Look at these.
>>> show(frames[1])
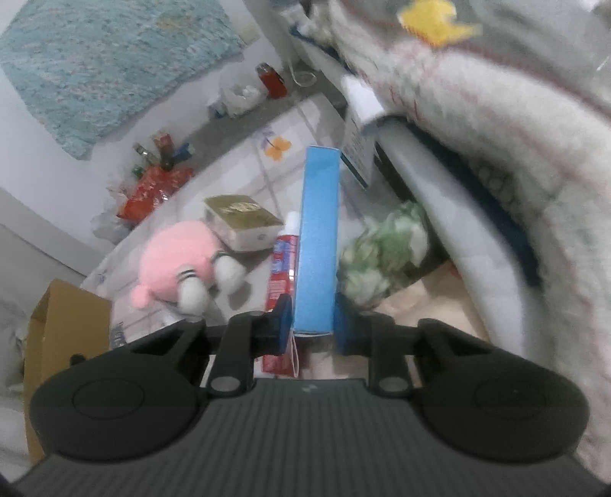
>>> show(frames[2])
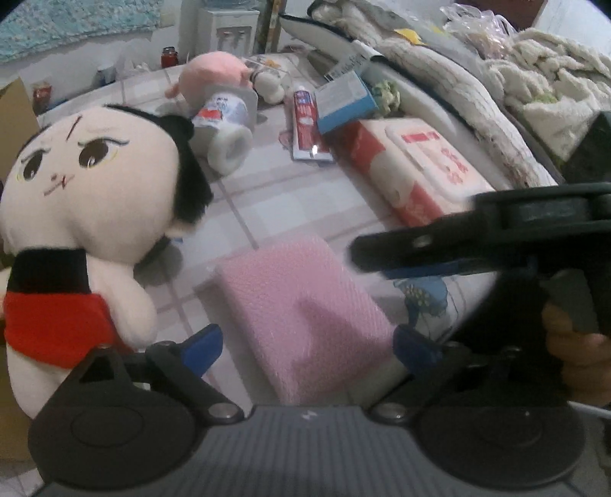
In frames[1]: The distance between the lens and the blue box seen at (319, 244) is 13.2 centimetres.
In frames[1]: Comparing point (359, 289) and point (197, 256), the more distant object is point (197, 256).
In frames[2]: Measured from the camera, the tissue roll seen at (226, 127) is 23.1 centimetres away.
